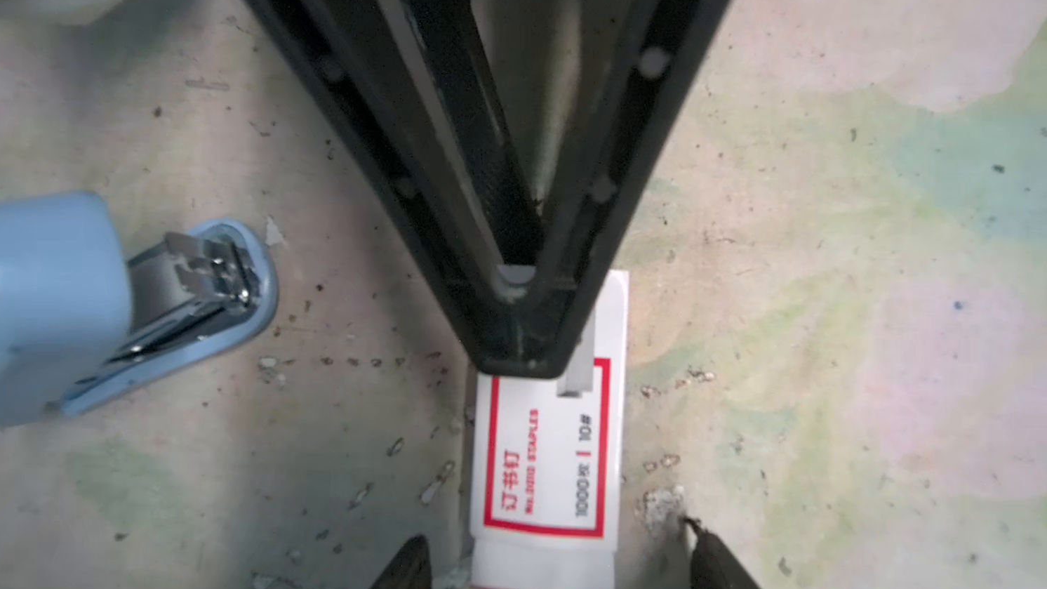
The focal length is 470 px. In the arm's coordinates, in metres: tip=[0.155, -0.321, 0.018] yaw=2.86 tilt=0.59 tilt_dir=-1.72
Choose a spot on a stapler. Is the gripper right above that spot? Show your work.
Stapler: at (27, 305)
Going straight down, the gripper lands at: (558, 535)
Gap right in the picture ≈ -0.079 m
Gap up in the picture ≈ 0.046 m
Picture right, in the arm's axes = (cos(yaw), sin(yaw)) = (cos(2.86), sin(2.86)) = (-0.961, 0.278)
Picture up, in the arm's axes = (-sin(yaw), cos(yaw)) = (-0.278, -0.961)
Move = gap right * picture right + gap up * picture up = -0.079 * (-0.961, 0.278) + 0.046 * (-0.278, -0.961) = (0.063, -0.066) m
Target = tip + move = (0.155, -0.321) + (0.063, -0.066) = (0.218, -0.387) m
Length of the move = sqrt(0.063^2 + (-0.066)^2) = 0.091 m
Lined up (within 0.02 m)? 0.091 >= 0.02, so no
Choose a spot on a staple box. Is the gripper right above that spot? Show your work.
Staple box: at (545, 457)
Going straight down, the gripper lands at: (558, 535)
Gap right in the picture ≈ -0.003 m
Gap up in the picture ≈ 0.016 m
Picture right, in the arm's axes = (cos(yaw), sin(yaw)) = (cos(2.86), sin(2.86)) = (-0.961, 0.278)
Picture up, in the arm's axes = (-sin(yaw), cos(yaw)) = (-0.278, -0.961)
Move = gap right * picture right + gap up * picture up = -0.003 * (-0.961, 0.278) + 0.016 * (-0.278, -0.961) = (-0.002, -0.016) m
Target = tip + move = (0.155, -0.321) + (-0.002, -0.016) = (0.153, -0.337) m
Length of the move = sqrt((-0.002)^2 + (-0.016)^2) = 0.016 m
Lined up (within 0.02 m)? 0.016 < 0.02, so yes
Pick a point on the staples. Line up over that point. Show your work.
Staples: at (576, 384)
Going straight down, the gripper lands at: (558, 535)
Gap right in the picture ≈ 0.005 m
Gap up in the picture ≈ 0.031 m
Picture right, in the arm's axes = (cos(yaw), sin(yaw)) = (cos(2.86), sin(2.86)) = (-0.961, 0.278)
Picture up, in the arm's axes = (-sin(yaw), cos(yaw)) = (-0.278, -0.961)
Move = gap right * picture right + gap up * picture up = 0.005 * (-0.961, 0.278) + 0.031 * (-0.278, -0.961) = (-0.013, -0.028) m
Target = tip + move = (0.155, -0.321) + (-0.013, -0.028) = (0.142, -0.349) m
Length of the move = sqrt((-0.013)^2 + (-0.028)^2) = 0.031 m
Lined up before moving (within 0.02 m)? 0.031 >= 0.02, so no
